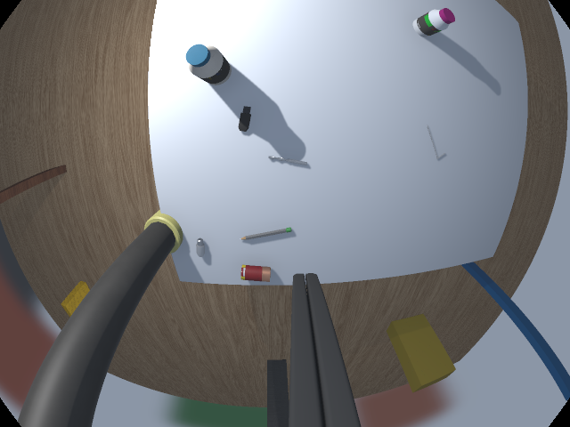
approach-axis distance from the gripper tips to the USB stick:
27.3 centimeters
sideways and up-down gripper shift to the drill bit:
left: 0.2 centimeters, then up: 0.8 centimeters
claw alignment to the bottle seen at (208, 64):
left: 10.9 centimeters, then up: 16.1 centimeters
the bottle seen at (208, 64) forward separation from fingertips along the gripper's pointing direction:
19.4 centimeters
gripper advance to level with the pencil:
27.0 centimeters
